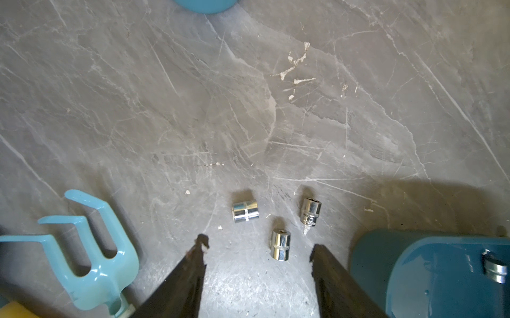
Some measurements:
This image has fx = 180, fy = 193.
(1) Need depth of the light-blue hand fork at column 96, row 286 from the camera.
Solution: 164 mm
(2) Estimate how far the light-blue hand fork at column 96, row 286 sits to the left or right of the gripper tips.
Solution: left 147 mm
(3) Does the robot need to move its hand up or down, as its camera sees things, to point at the light-blue hand fork at column 96, row 286?
Solution: down
